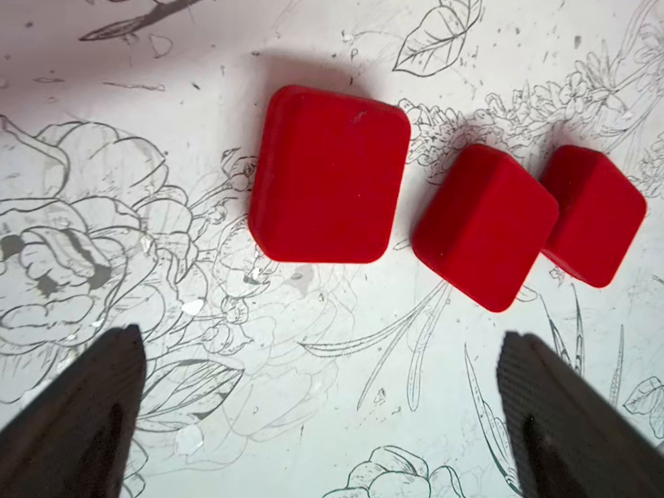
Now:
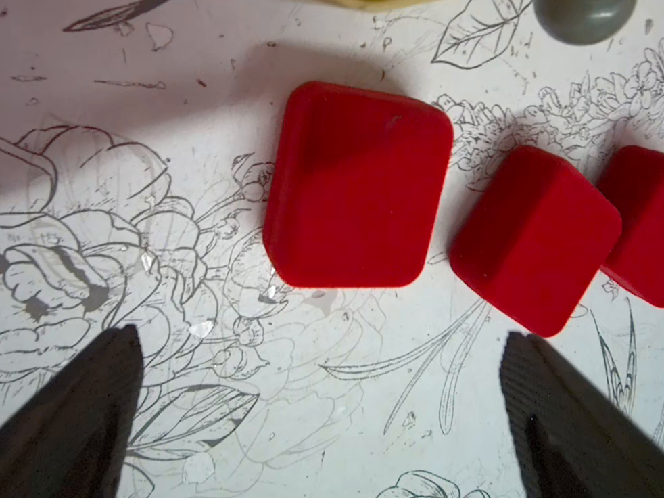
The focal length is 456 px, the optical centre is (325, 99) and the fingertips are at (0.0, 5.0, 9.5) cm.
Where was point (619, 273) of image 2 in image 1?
[558, 255]
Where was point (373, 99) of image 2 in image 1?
[342, 99]
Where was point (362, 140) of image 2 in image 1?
[332, 133]
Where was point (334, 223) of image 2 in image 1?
[310, 205]
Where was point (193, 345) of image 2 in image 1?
[185, 322]
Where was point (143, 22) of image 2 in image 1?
[147, 34]
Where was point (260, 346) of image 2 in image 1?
[245, 323]
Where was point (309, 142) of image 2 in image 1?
[286, 137]
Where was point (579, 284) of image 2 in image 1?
[523, 266]
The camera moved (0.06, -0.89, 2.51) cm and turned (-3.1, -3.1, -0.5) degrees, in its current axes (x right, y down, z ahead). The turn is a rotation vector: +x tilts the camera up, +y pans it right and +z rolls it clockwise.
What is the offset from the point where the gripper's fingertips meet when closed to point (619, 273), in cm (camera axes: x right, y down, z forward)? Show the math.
Match in image 1: (558, 255)
Lens distortion: small
Without the rotation = (558, 255) rotated by (3.1, 3.1, 0.5) degrees = (584, 234)
Disparity in y = 234 - 273 = -39 px
Pixels from centre = 234 - 99 = 135 px
Depth = (focal length · move down - pixels from centre · move ahead) / disparity = (456 · (-0.89) - 135 · 2.51) / (-39) = (-405.84 - 338.85) / (-39) = -744.69 / (-39) = 19.1 cm
Right of the camera ≈ 12.4 cm
Down from the camera ≈ 6.8 cm
From the fingertips = (right, down, depth) - fingertips = (12.4, 6.8, 19.1) - (0.0, 5.0, 9.5) = (12.4, 1.8, 9.6) cm
Is that point where the fingertips would close? no
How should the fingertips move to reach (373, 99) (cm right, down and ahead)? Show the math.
Match in image 1: (342, 99)
Lens distortion: small
Without the rotation = (342, 99) rotated by (3.1, 3.1, 0.5) degrees = (367, 75)
Disparity in y = 75 - 99 = -24 px
Pixels from centre = 75 - 99 = -24 px
Depth = (focal length · move down - pixels from centre · move ahead) / disparity = (456 · (-0.89) - (-24) · 2.51) / (-24) = (-405.84 - (-60.24)) / (-24) = -345.6 / (-24) = 14.4 cm
Right of the camera = (x - centre x) · depth / focal length = (373 - 325) · 14.4 / 456 = 1.5 cm
Down from the camera = (y - centre y) · depth / focal length = (99 - 99) · 14.4 / 456 = 0.0 cm
From the fingertips = (right, down, depth) - fingertips = (1.5, 0.0, 14.4) - (0.0, 5.0, 9.5) = (1.5, -5.0, 4.9) cm
Is that point where the fingertips would close? no
